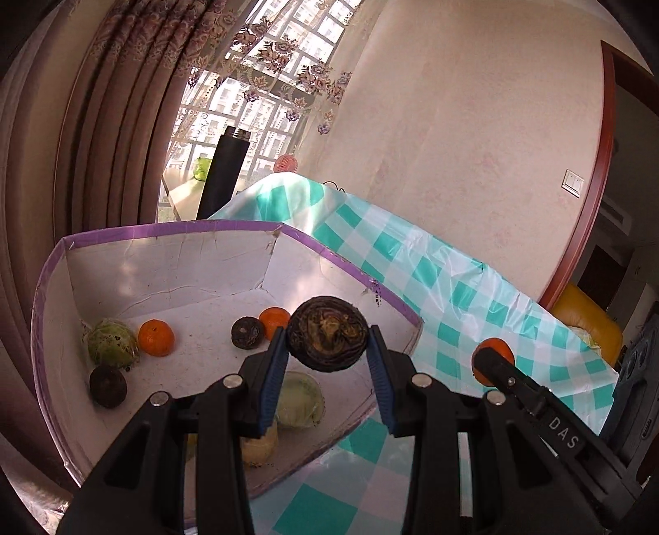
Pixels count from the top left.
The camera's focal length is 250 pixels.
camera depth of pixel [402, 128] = 35 inches
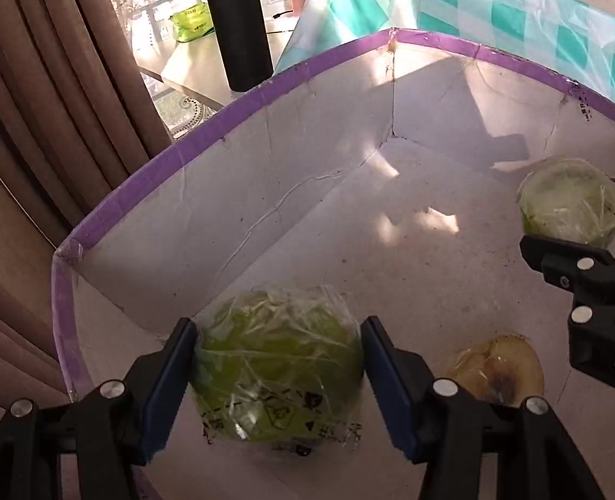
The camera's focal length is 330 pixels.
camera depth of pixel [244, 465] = 6 inches
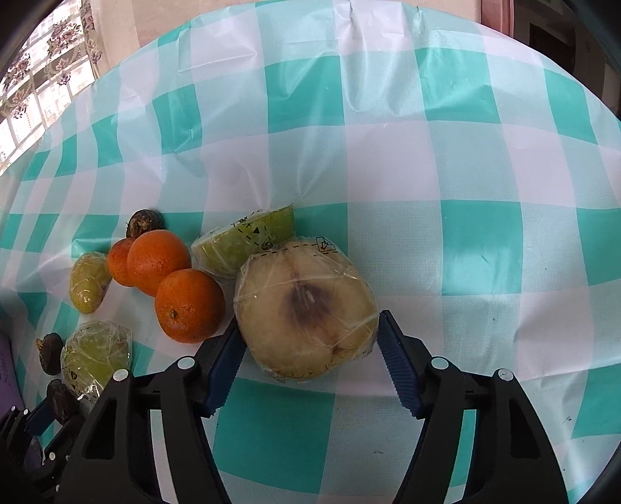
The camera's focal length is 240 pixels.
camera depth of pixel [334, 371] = 4 inches
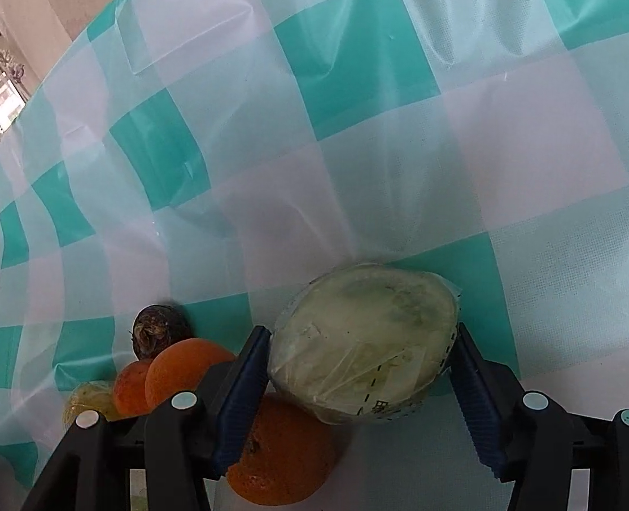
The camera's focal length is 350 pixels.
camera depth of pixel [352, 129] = 5 inches
